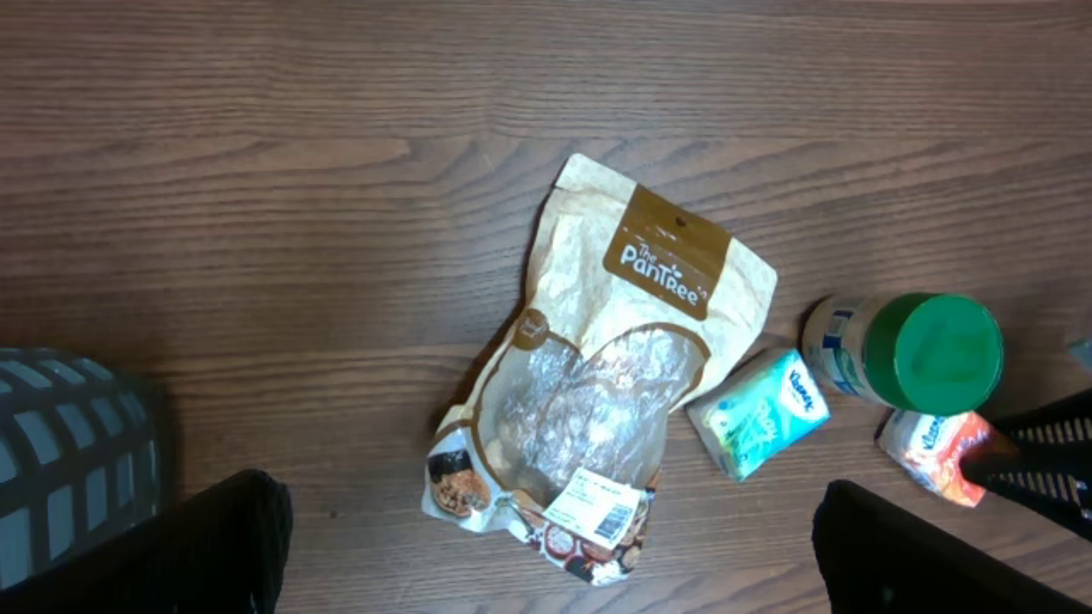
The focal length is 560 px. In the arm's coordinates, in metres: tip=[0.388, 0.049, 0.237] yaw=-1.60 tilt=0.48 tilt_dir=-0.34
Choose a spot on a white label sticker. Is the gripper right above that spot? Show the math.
White label sticker: at (592, 509)
Going straight down, the gripper lands at: (485, 365)
Offset right in the image ≈ 0.059 m
Offset up in the image ≈ -0.077 m
Image right, in the arm's axes = (cos(yaw), sin(yaw)) = (cos(-1.60), sin(-1.60)) = (-0.029, -1.000)
Image up, in the arm's axes = (-sin(yaw), cos(yaw)) = (1.000, -0.029)
Move = offset right × image right + offset up × image up = 0.059 × (-0.029, -1.000) + (-0.077) × (1.000, -0.029) = (-0.079, -0.057) m
Target = tip + move = (0.388, 0.049) + (-0.079, -0.057) = (0.309, -0.008) m
Length of the move = √((-0.079)² + (-0.057)²) = 0.097 m
Lined up (within 0.02 m)? 0.097 ≥ 0.02, so no
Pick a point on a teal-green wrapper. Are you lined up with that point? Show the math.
Teal-green wrapper: at (763, 408)
Going straight down, the gripper lands at: (485, 365)
Offset right in the image ≈ 0.166 m
Offset up in the image ≈ -0.026 m
Image right, in the arm's axes = (cos(yaw), sin(yaw)) = (cos(-1.60), sin(-1.60)) = (-0.029, -1.000)
Image up, in the arm's axes = (-sin(yaw), cos(yaw)) = (1.000, -0.029)
Move = offset right × image right + offset up × image up = 0.166 × (-0.029, -1.000) + (-0.026) × (1.000, -0.029) = (-0.031, -0.165) m
Target = tip + move = (0.388, 0.049) + (-0.031, -0.165) = (0.357, -0.116) m
Length of the move = √((-0.031)² + (-0.165)²) = 0.168 m
Lined up (within 0.02 m)? 0.168 ≥ 0.02, so no
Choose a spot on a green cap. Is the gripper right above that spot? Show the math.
Green cap: at (934, 347)
Going straight down, the gripper lands at: (485, 365)
Offset right in the image ≈ 0.231 m
Offset up in the image ≈ 0.014 m
Image right, in the arm's axes = (cos(yaw), sin(yaw)) = (cos(-1.60), sin(-1.60)) = (-0.029, -1.000)
Image up, in the arm's axes = (-sin(yaw), cos(yaw)) = (1.000, -0.029)
Move = offset right × image right + offset up × image up = 0.231 × (-0.029, -1.000) + 0.014 × (1.000, -0.029) = (0.007, -0.231) m
Target = tip + move = (0.388, 0.049) + (0.007, -0.231) = (0.395, -0.182) m
Length of the move = √(0.007² + (-0.231)²) = 0.231 m
Lined up (within 0.02 m)? 0.231 ≥ 0.02, so no
